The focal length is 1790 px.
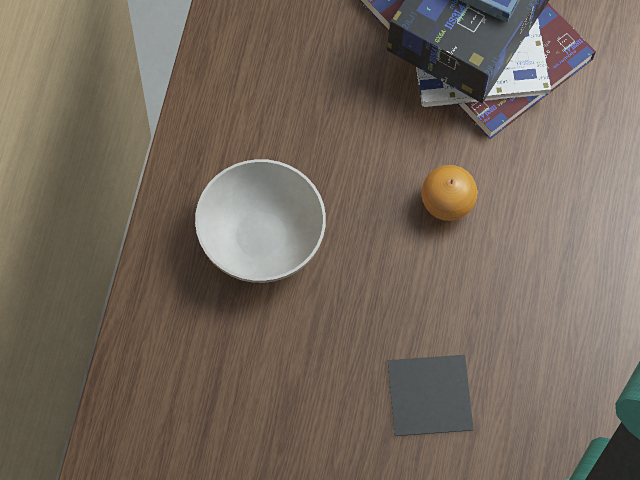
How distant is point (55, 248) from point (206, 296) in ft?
1.763

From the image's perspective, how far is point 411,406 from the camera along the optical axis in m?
1.877

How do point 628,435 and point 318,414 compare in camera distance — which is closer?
point 628,435

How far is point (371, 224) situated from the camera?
1952mm

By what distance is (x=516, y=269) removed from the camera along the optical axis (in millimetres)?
1936

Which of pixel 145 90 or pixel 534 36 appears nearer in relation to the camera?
pixel 534 36

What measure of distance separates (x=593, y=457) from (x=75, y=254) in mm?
1066

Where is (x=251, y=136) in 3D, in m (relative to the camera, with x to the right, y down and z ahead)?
(-0.076, -0.115, 1.988)

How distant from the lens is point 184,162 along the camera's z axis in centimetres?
197.5

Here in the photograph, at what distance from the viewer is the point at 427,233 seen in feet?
6.396

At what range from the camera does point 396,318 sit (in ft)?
6.280

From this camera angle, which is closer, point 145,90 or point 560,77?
point 560,77

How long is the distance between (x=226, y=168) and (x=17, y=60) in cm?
27.6

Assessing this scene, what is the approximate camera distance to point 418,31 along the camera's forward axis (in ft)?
6.304

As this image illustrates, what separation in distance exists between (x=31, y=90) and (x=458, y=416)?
0.635 metres

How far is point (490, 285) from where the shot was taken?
75.95 inches

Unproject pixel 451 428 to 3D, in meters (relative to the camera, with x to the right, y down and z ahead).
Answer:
(0.137, 0.196, 1.869)

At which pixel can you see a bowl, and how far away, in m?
[260, 220], 1.948 m
